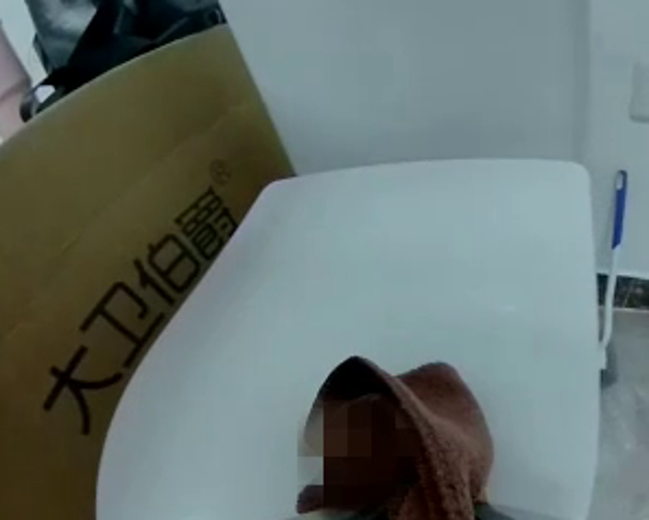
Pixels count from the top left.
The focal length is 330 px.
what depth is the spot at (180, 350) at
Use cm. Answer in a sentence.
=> It's about 29.7 cm away.
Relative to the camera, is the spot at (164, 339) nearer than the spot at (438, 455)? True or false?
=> false
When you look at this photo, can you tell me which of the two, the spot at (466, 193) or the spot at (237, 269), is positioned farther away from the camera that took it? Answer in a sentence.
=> The spot at (237, 269) lies farther out.
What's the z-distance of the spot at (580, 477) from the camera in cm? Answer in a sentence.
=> It's about 9.7 cm away.
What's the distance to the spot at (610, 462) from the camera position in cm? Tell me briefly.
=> Approximately 32.4 cm.
